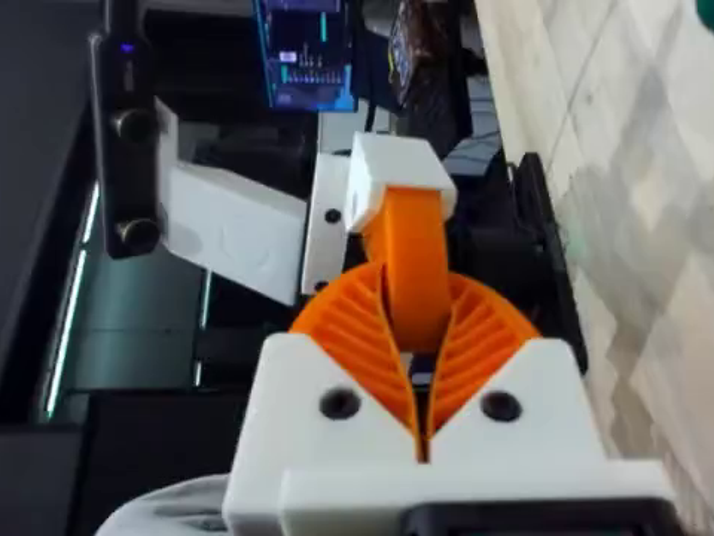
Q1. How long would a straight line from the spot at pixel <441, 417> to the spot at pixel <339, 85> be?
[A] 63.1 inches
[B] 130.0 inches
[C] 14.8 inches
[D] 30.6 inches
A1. A

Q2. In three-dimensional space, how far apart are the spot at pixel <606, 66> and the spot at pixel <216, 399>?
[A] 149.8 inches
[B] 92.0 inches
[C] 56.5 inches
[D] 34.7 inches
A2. C

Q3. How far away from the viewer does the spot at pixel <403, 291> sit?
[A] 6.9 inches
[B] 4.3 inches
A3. A

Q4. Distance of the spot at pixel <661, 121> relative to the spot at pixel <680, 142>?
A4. 0.9 inches.

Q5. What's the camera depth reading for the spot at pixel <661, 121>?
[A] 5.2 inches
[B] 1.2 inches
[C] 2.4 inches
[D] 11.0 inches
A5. D

